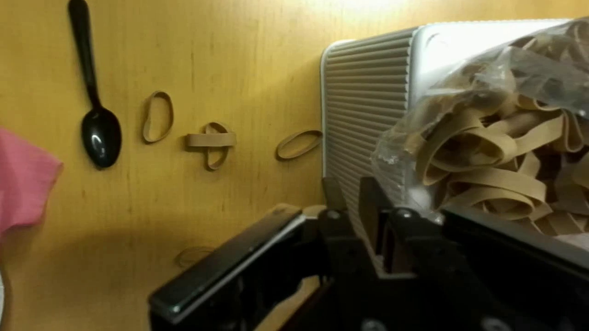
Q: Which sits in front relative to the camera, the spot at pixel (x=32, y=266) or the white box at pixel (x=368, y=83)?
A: Closer: the white box at pixel (x=368, y=83)
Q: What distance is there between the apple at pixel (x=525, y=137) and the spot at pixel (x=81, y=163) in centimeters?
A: I can't spot any apple.
